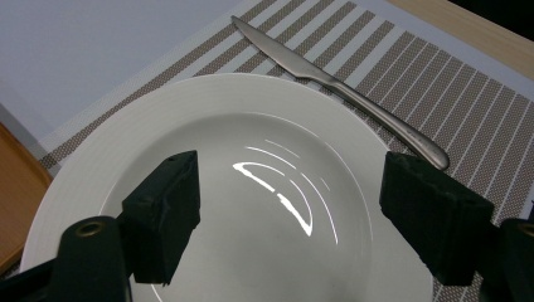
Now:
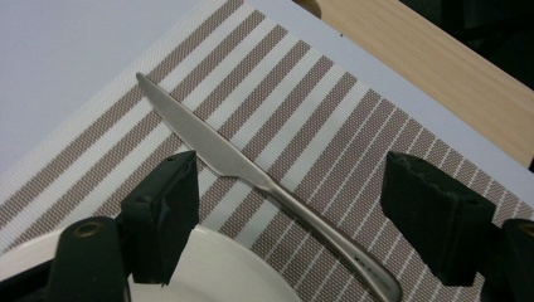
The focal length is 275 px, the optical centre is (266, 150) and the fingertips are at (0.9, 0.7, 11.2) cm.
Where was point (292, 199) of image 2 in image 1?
[353, 93]
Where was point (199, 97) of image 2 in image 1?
[278, 31]
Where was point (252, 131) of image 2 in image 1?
[321, 50]
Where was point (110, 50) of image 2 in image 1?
[212, 3]
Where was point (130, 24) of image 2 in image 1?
out of view
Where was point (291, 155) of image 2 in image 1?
[351, 66]
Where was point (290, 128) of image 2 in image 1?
[349, 49]
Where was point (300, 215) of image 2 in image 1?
[361, 104]
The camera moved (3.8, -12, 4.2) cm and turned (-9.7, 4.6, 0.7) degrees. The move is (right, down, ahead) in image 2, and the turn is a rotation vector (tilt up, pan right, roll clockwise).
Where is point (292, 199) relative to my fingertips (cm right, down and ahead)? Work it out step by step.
Match in image 1: (353, 93)
Lens distortion: small
Corrected for the turn = (353, 93) rotated by (9.7, -4.6, -0.7) degrees = (332, 43)
Disparity in y = 43 - 199 = -156 px
Pixels from centre = 43 - 150 = -107 px
Depth = (focal length * move down - pixels from centre * move ahead) / disparity = (275 * (-12) - (-107) * 4.2) / (-156) = (-3300 - (-449.4)) / (-156) = -2850.6 / (-156) = 18.3 cm
Right of the camera = (x - centre x) * depth / focal length = (292 - 266) * 18.3 / 275 = 1.7 cm
Down from the camera = (y - centre y) * depth / focal length = (199 - 150) * 18.3 / 275 = 3.3 cm
Offset = (right, down, depth) - fingertips = (1.7, 3.3, 18.3) - (0.9, 0.7, 11.2) = (0.8, 2.6, 7.1) cm
If I closed now, would that point be between the fingertips? no
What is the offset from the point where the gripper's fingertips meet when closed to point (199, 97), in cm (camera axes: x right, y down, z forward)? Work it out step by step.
Match in image 1: (278, 31)
Lens distortion: small
Corrected for the turn = (278, 31) rotated by (9.7, -4.6, -0.7) degrees = (254, -29)
Disparity in y = -29 - 97 = -126 px
Pixels from centre = -29 - 150 = -179 px
Depth = (focal length * move down - pixels from centre * move ahead) / disparity = (275 * (-12) - (-179) * 4.2) / (-126) = (-3300 - (-751.8)) / (-126) = -2548.2 / (-126) = 20.2 cm
Right of the camera = (x - centre x) * depth / focal length = (199 - 266) * 20.2 / 275 = -4.9 cm
Down from the camera = (y - centre y) * depth / focal length = (97 - 150) * 20.2 / 275 = -3.9 cm
Offset = (right, down, depth) - fingertips = (-4.9, -3.9, 20.2) - (0.9, 0.7, 11.2) = (-5.8, -4.6, 9.0) cm
If I closed now, would that point be between the fingertips? no
